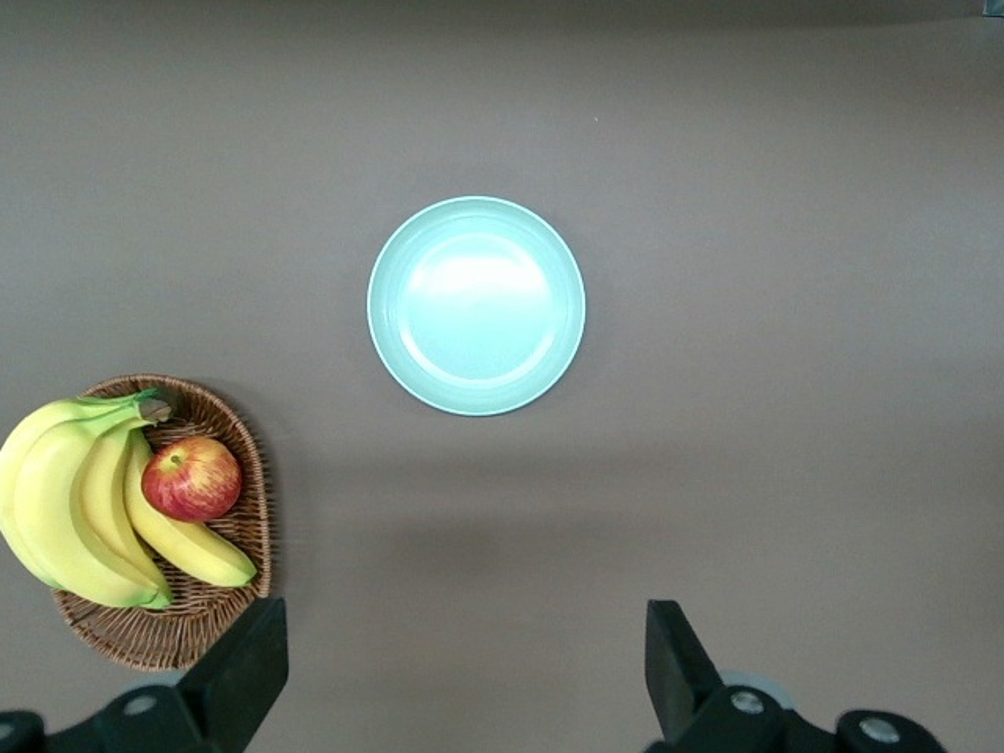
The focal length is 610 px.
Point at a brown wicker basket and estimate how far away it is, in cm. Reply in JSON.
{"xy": [141, 639], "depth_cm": 58.0}
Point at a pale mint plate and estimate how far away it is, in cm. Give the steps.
Position in the image: (476, 301)
Edges: (476, 196), (476, 414)
Apparent size = 414 - 196 = 218 px
Real size ~ 20.0 cm
Depth = focal length * real size / apparent size = 610 * 20.0 / 218 = 56.0 cm
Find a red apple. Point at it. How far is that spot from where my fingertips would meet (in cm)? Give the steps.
Where the fingertips would meet: at (468, 613), depth ~ 16.4 cm
Red apple: at (193, 474), depth ~ 51.8 cm
Ahead = object depth - fingertip depth = 51.8 - 16.4 = 35.4 cm
Right of the fingertips ~ -25.8 cm
Down from the fingertips ~ 1.6 cm
Straight-line distance = sqrt(ahead**2 + right**2 + down**2) = sqrt(35.4**2 + (-25.8)**2 + 1.6**2) = 43.8 cm
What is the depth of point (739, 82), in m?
0.566
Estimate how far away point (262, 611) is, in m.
0.140
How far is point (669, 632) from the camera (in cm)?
13.0
